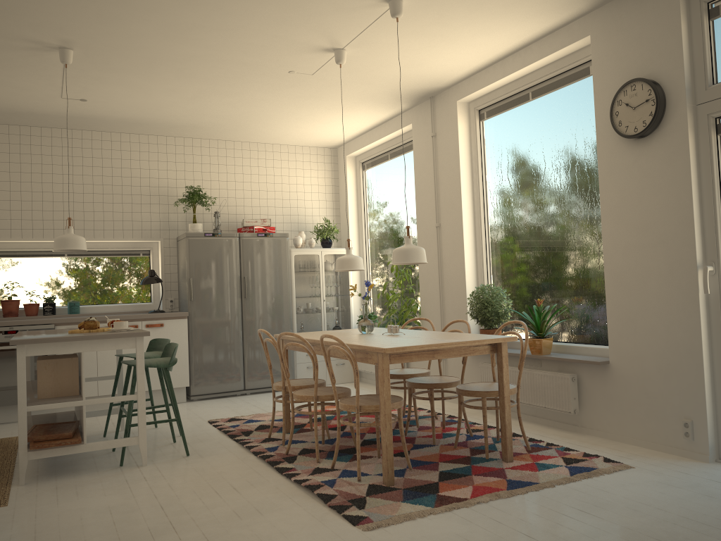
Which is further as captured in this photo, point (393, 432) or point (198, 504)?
point (393, 432)

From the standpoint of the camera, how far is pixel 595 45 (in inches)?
167

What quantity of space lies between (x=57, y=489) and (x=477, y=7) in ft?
12.9

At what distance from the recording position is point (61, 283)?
6.59 m

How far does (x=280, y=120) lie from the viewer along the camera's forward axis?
6.56 meters

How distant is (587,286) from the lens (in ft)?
15.0

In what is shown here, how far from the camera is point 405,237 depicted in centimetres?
391

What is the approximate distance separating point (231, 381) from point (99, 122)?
118 inches

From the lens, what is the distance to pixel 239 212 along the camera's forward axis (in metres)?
7.33

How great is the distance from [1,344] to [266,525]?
3982mm

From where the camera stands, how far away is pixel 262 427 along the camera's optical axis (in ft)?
16.4

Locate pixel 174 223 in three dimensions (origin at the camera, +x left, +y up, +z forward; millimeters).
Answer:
(2082, 472, 6982)

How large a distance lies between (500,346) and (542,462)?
718mm

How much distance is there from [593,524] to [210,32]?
379cm

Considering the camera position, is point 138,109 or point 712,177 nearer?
point 712,177

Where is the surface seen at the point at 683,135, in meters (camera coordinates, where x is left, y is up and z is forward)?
(-1.90, 0.77, 3.67)

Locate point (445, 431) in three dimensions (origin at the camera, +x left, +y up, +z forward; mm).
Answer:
(-626, -1220, 4605)

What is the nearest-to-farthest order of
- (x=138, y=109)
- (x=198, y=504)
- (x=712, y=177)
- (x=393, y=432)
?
(x=198, y=504), (x=712, y=177), (x=393, y=432), (x=138, y=109)

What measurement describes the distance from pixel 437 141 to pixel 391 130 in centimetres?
91

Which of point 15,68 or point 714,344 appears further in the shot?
point 15,68

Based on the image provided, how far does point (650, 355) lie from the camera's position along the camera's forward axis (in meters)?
3.90

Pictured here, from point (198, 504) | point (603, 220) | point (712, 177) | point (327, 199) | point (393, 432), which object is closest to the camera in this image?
point (198, 504)

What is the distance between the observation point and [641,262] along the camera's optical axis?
3.94 meters
